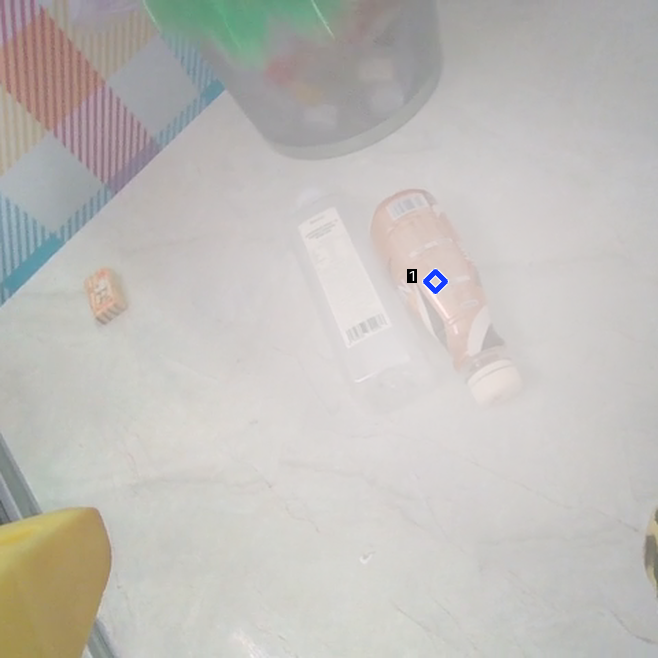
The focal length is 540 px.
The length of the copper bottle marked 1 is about 16.3 cm.
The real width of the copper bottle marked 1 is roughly 5.2 cm.
